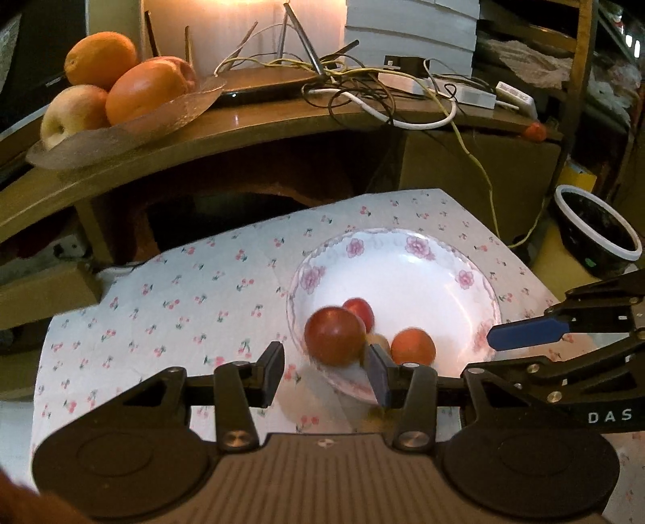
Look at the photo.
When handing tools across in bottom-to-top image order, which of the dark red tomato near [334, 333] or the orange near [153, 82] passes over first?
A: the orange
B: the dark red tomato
B

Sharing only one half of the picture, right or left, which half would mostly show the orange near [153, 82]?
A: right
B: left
B

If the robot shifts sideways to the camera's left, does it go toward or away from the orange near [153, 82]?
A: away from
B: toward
B

